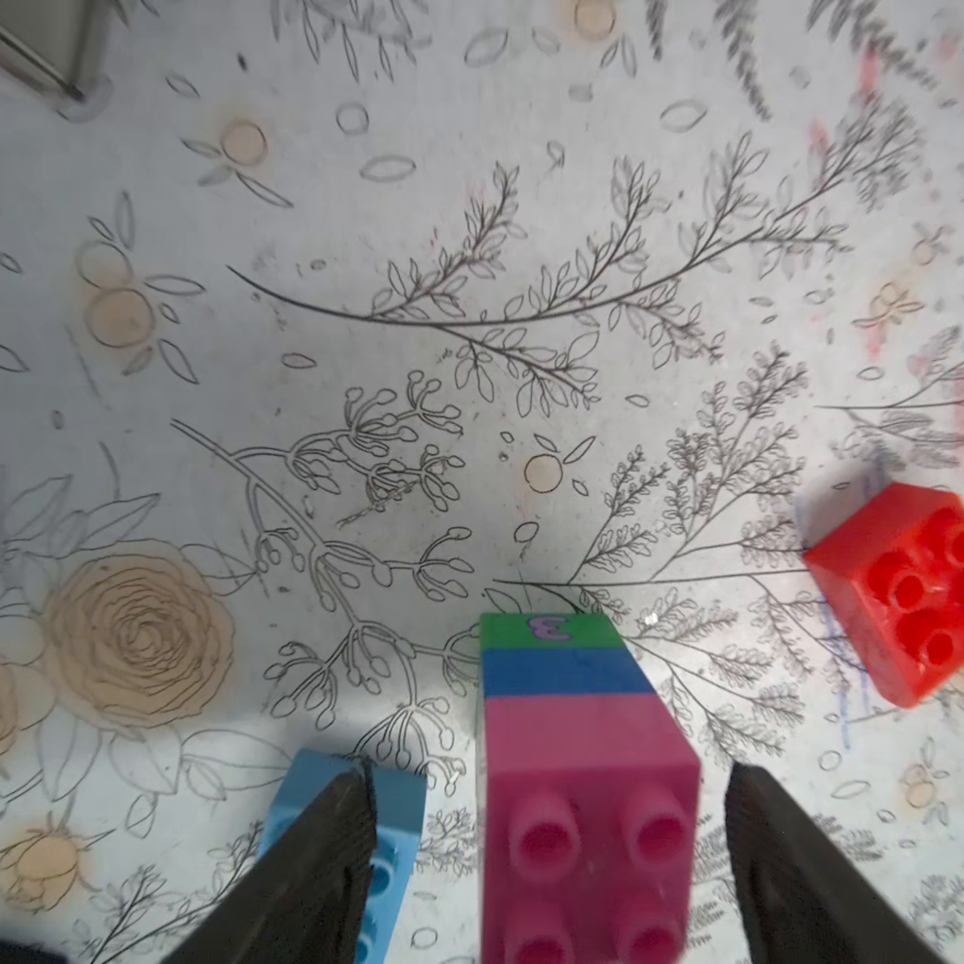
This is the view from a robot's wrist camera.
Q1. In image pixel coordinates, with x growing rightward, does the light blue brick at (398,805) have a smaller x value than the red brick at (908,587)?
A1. yes

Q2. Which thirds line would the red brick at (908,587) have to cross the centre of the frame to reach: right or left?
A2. left

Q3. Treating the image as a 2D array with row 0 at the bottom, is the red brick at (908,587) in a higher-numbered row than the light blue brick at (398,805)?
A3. yes

